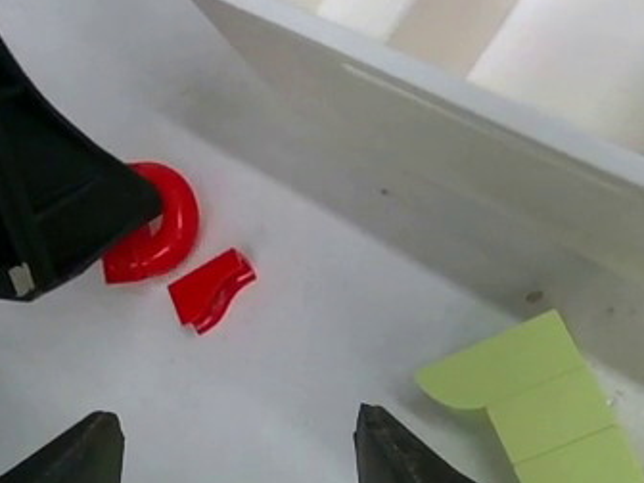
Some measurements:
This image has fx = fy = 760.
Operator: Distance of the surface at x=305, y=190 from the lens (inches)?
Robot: Estimated at 12.2in.
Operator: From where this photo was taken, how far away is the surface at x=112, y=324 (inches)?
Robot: I'd estimate 12.5in.
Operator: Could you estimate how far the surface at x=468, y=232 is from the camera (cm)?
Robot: Roughly 28.2cm.
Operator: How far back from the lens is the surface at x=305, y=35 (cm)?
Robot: Somewhere near 21.8cm.
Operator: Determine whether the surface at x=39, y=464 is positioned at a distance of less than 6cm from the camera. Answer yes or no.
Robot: No
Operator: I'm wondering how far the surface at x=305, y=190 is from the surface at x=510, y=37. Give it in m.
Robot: Just about 0.096m.
